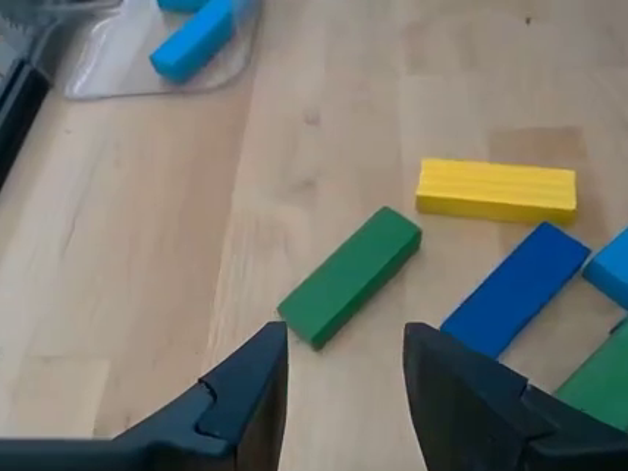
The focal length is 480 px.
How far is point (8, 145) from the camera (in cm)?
31.0
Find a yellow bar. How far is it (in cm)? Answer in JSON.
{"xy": [498, 188], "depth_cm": 22.6}
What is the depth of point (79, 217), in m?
0.279
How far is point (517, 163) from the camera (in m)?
0.247
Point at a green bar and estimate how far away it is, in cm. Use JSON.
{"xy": [351, 275], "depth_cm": 21.7}
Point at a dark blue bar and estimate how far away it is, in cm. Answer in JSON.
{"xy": [515, 288], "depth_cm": 20.3}
